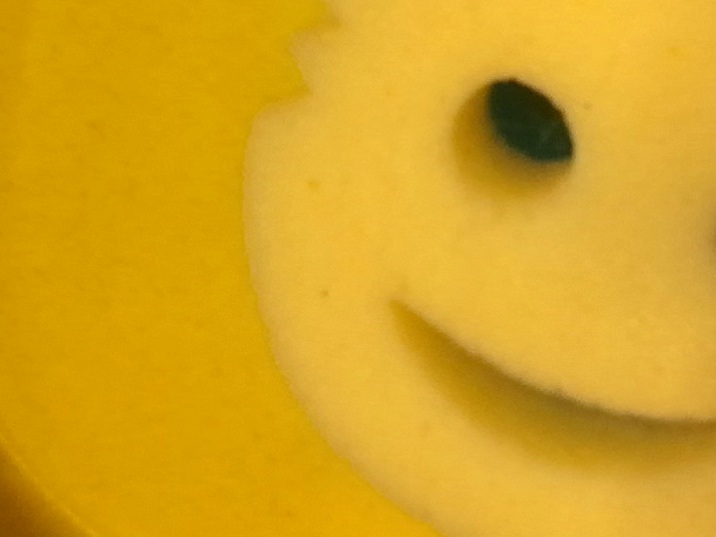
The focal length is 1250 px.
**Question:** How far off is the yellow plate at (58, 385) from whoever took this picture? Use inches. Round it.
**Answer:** Approximately 9 in

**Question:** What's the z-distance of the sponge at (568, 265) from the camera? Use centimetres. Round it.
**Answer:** Approximately 16 cm

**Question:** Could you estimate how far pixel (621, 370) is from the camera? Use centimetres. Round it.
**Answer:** Approximately 16 cm

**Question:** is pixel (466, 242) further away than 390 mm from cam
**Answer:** No

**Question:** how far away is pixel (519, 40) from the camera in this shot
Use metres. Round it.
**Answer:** Approximately 0.15 m

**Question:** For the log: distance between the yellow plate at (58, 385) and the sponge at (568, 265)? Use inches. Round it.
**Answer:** Approximately 4 in

